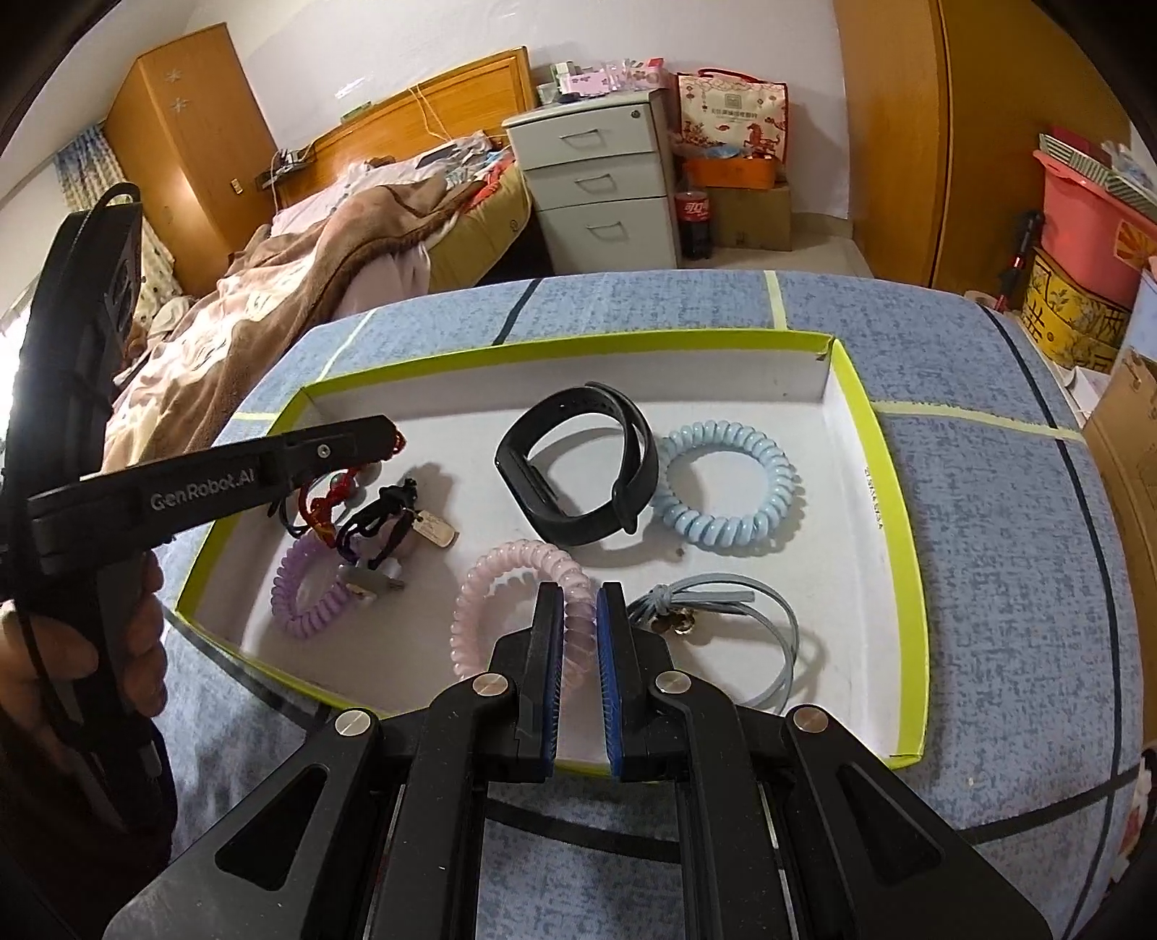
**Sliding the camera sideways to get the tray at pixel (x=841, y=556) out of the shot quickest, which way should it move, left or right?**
Left.

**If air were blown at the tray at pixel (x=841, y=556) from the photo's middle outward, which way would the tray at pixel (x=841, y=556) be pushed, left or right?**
Right.

